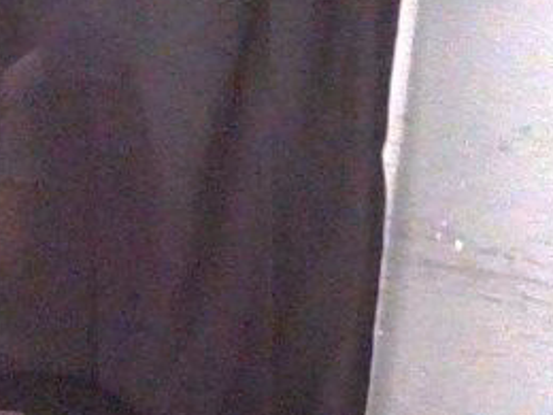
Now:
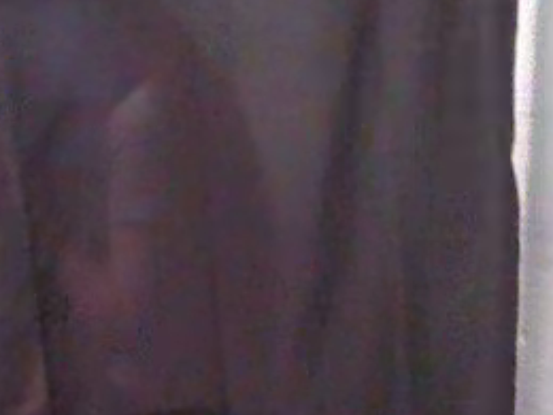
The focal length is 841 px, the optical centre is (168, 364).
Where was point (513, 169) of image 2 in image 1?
[383, 168]
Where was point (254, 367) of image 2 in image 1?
[125, 337]
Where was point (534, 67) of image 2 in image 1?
[412, 73]
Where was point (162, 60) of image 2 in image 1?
[55, 25]
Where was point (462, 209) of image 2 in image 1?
[334, 202]
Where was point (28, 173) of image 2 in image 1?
out of view
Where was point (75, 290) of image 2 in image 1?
out of view
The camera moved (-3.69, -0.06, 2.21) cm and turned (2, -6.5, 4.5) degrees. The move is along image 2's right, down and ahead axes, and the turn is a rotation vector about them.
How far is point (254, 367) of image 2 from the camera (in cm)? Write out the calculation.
Same point in image 1: (125, 337)
Lens distortion: small
Without the rotation = (125, 337) rotated by (-2, 6.5, -4.5) degrees = (220, 366)
Parallax in x = 220 - 254 = -34 px
Pixels from centre = 220 - 168 = 52 px
Depth = (focal length × move right - pixels from centre × move ahead) / parallax = (841 × (-3.69) - 52 × 2.21) / (-34) = (-3103.29 - 114.92) / (-34) = -3218.21 / (-34) = 94.7 cm
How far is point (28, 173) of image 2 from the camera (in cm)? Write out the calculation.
Same point in image 1: out of view, so can't triangulate
Depth ≈ 81.9 cm
